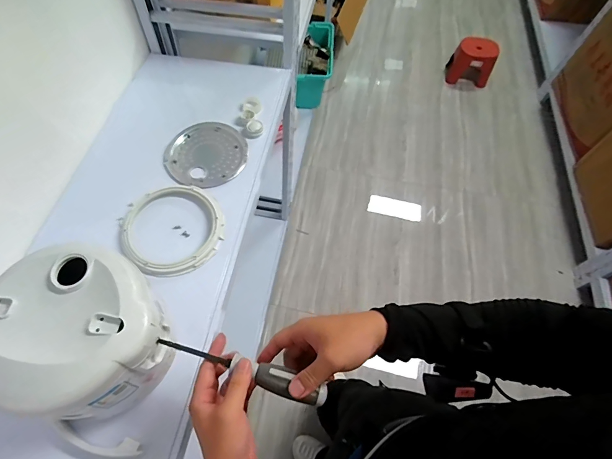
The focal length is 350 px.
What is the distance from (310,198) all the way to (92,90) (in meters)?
1.291

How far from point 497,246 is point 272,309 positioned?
1.221m

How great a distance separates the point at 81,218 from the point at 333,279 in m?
1.231

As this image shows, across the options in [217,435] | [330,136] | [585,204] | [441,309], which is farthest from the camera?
[330,136]

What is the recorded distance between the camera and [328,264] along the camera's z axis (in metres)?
1.750

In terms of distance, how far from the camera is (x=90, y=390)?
361 millimetres

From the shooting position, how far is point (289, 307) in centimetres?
161.0

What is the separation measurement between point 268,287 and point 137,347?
3.996ft

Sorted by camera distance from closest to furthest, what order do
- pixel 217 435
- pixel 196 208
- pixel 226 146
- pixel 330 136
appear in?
pixel 217 435 < pixel 196 208 < pixel 226 146 < pixel 330 136

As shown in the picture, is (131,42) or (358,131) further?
(358,131)

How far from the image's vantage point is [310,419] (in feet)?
4.659

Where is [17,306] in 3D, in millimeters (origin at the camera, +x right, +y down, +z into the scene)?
(-344, 92, 381)

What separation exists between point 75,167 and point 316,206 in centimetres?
132.2

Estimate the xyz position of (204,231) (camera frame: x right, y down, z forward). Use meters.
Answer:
(-0.201, 0.005, 0.677)

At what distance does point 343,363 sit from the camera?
377mm

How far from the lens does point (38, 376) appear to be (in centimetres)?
34.2

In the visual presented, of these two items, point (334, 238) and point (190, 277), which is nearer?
point (190, 277)

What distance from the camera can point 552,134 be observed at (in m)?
2.192

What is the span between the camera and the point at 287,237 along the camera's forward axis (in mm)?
1748

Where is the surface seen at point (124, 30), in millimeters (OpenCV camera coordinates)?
(-451, -496, 827)

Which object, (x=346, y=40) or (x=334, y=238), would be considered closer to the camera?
(x=334, y=238)

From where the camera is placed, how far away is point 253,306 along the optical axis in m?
1.508

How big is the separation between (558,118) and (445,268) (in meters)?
1.186
